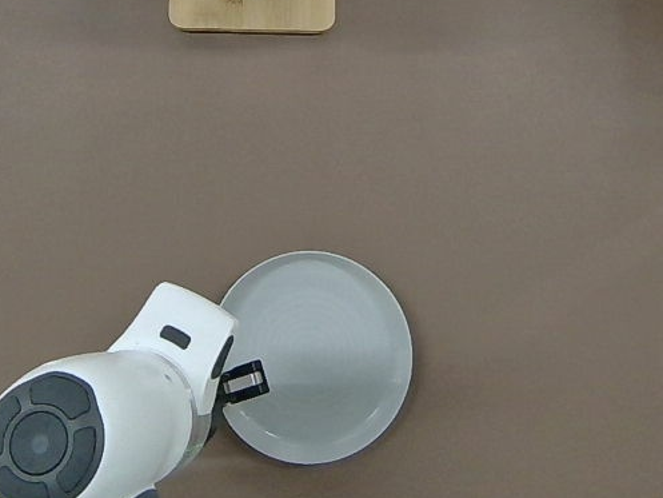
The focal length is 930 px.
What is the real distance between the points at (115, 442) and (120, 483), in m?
0.028
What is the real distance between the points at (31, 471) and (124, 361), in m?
0.093
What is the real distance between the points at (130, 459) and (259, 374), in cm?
24.0
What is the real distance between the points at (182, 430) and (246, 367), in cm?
15.9
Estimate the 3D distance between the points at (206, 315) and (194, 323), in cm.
1.0
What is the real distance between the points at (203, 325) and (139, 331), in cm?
4.5
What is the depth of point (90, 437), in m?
0.486
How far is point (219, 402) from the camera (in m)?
0.690
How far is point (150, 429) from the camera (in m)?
0.529
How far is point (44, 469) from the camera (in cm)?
48.2
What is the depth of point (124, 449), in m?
0.501
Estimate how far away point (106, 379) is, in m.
0.514
